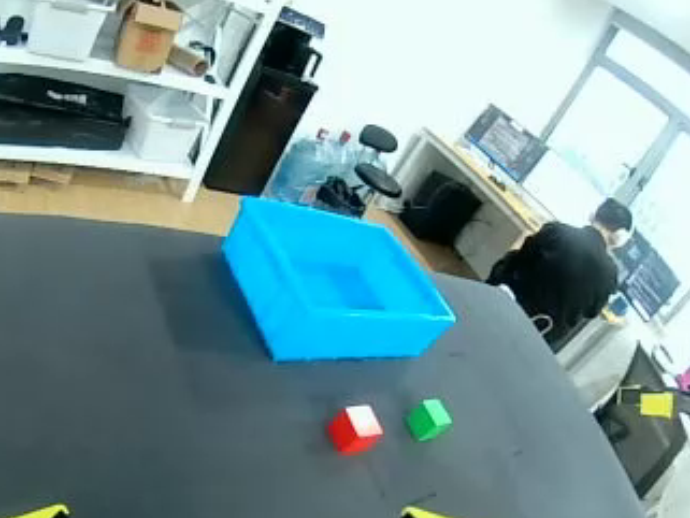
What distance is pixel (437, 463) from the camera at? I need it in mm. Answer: 415 mm.
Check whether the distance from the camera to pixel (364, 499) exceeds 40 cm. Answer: No.
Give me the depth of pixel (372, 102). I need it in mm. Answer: 2536 mm.
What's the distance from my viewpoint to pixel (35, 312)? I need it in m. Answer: 0.285 m.
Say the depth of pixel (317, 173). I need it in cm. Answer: 233.8 cm.
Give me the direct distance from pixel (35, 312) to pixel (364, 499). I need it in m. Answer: 0.303 m.
